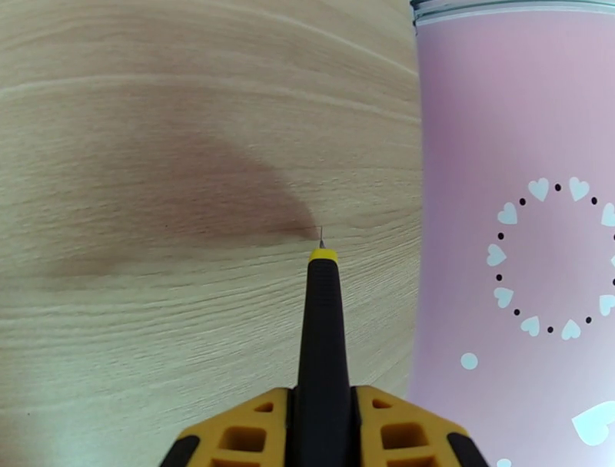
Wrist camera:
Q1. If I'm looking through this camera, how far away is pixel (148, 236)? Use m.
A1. 0.118m or so.

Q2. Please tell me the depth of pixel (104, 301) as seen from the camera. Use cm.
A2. Pixel (104, 301) sits about 10.5cm away.

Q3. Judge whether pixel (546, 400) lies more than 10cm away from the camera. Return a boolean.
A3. true

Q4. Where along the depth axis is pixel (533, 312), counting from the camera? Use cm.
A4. Maybe 27.6cm.

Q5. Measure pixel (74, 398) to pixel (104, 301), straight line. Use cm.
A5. I'd say 4.9cm.

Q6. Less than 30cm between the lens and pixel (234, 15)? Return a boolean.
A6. true

